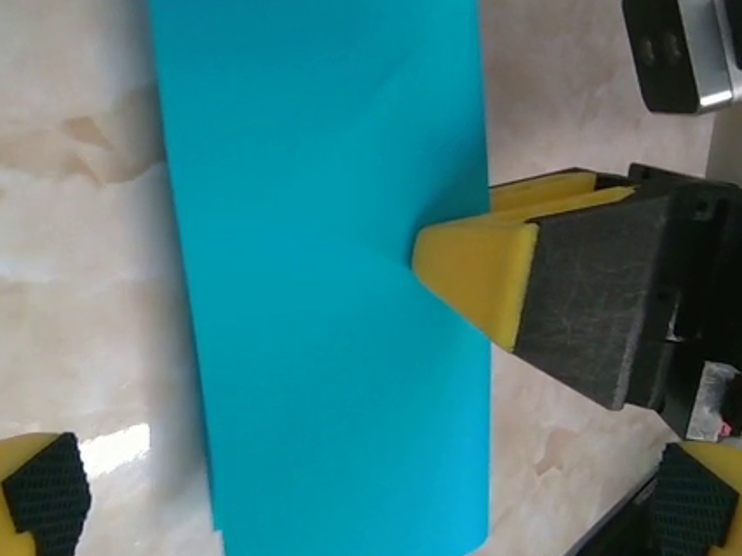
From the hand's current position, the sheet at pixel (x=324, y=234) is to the left.
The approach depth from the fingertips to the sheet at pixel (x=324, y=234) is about 112 millimetres.
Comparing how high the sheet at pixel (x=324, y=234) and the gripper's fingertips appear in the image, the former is higher.
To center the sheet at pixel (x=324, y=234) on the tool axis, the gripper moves 14 millimetres to the left and 21 millimetres down.
